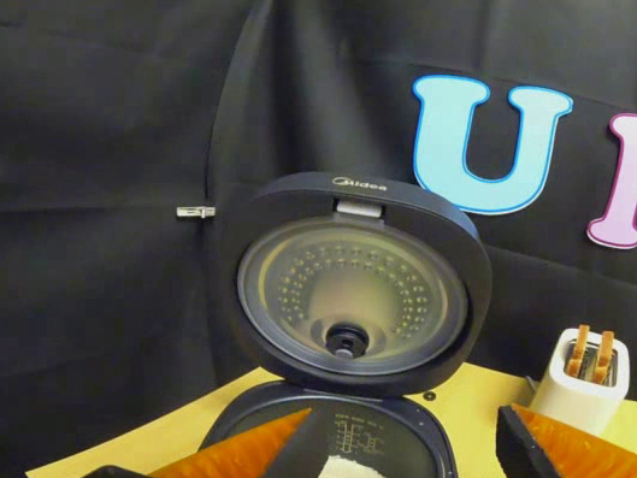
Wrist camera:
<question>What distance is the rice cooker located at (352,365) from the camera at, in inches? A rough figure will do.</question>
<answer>approx. 14 in</answer>
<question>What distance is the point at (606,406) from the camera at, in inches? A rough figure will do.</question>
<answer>approx. 14 in</answer>
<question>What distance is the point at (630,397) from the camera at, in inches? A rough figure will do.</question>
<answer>approx. 22 in</answer>
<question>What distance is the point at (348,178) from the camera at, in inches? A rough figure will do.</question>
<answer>approx. 10 in</answer>
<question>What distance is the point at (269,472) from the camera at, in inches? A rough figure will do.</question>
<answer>approx. 4 in</answer>
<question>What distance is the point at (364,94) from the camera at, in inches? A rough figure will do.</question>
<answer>approx. 33 in</answer>
